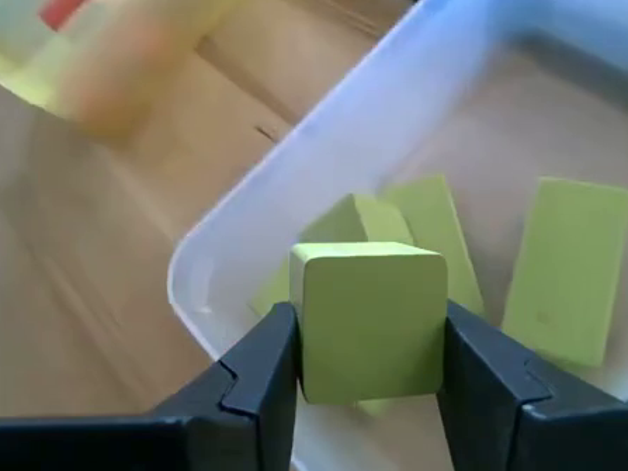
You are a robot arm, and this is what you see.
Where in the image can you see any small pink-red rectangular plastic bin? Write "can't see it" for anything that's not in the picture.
can't see it
